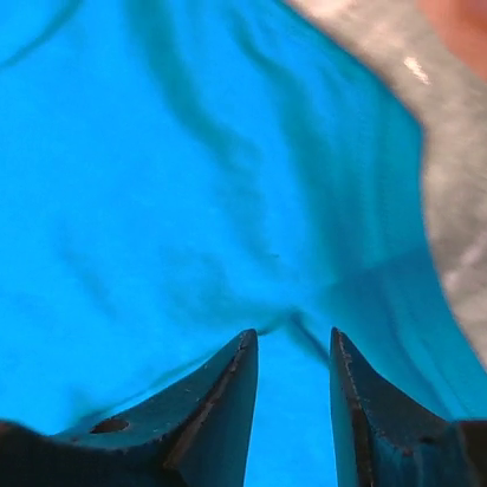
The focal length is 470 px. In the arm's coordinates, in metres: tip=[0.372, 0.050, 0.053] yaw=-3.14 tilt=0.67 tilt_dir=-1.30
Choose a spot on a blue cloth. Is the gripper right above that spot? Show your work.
Blue cloth: at (160, 177)
Spot straight below the gripper: (318, 304)
Error right in the picture ≈ -0.064 m
Error up in the picture ≈ 0.050 m
Picture right, in the arm's axes = (cos(yaw), sin(yaw)) = (cos(-3.14), sin(-3.14)) = (-1.000, -0.002)
Picture up, in the arm's axes = (-sin(yaw), cos(yaw)) = (0.002, -1.000)
Move = error right × picture right + error up × picture up = -0.064 × (-1.000, -0.002) + 0.050 × (0.002, -1.000) = (0.064, -0.050) m
Target = tip + move = (0.372, 0.050) + (0.064, -0.050) = (0.436, 0.000) m
Length of the move = √(0.064² + (-0.050)²) = 0.081 m
Lined up (within 0.02 m)? 0.081 ≥ 0.02, so no
